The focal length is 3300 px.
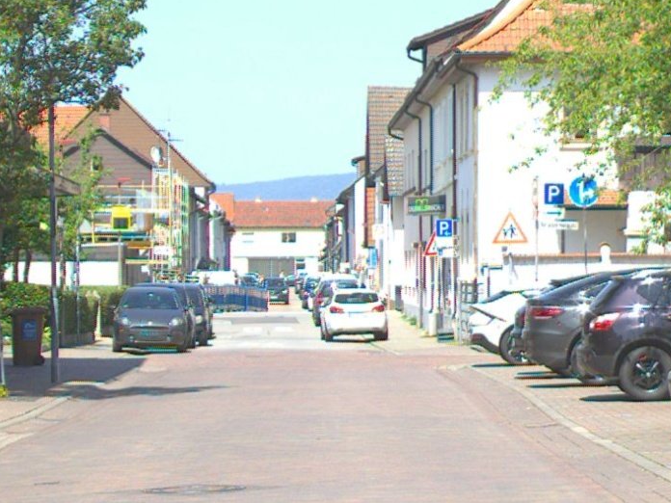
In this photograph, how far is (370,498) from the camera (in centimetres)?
2313

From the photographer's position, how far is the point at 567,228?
6340 cm

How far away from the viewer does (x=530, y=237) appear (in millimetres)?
71744

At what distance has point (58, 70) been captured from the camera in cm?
4435

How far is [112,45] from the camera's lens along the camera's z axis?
140ft

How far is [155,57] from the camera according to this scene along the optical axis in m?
43.4

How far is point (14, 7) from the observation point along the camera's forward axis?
146 ft

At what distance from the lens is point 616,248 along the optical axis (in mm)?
75977
